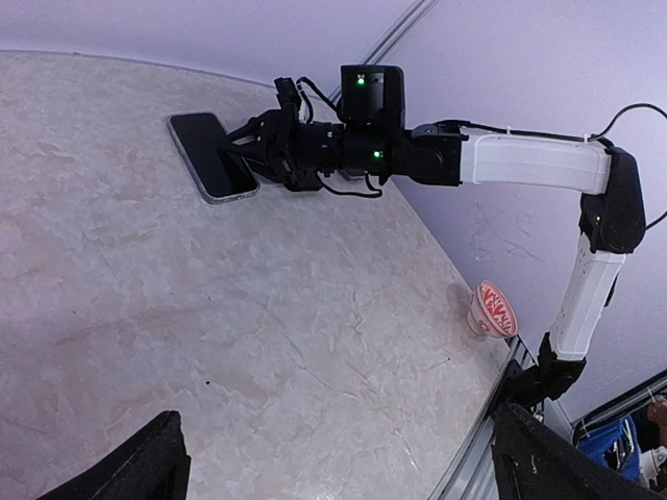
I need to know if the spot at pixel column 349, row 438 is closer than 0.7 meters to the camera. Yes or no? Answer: Yes
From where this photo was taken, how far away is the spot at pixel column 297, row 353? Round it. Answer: Approximately 0.35 meters.
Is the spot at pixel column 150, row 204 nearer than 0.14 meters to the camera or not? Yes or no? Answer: No
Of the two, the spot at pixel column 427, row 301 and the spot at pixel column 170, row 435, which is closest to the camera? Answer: Pretty sure it's the spot at pixel column 170, row 435.
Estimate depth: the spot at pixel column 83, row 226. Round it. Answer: Around 0.27 meters.
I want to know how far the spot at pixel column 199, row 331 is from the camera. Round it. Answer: Approximately 0.30 meters.
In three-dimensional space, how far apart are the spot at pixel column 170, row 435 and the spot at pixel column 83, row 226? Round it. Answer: Roughly 0.27 meters.
